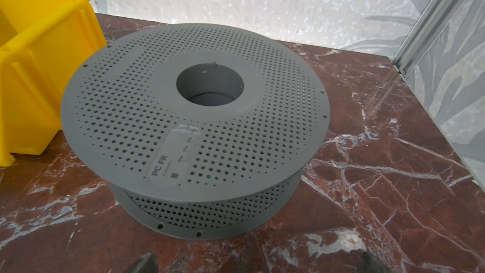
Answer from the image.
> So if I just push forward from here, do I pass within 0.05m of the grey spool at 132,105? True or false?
False.
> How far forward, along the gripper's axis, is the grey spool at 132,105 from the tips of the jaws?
76mm.
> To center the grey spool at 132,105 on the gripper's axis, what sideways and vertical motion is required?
84mm left, 48mm up.
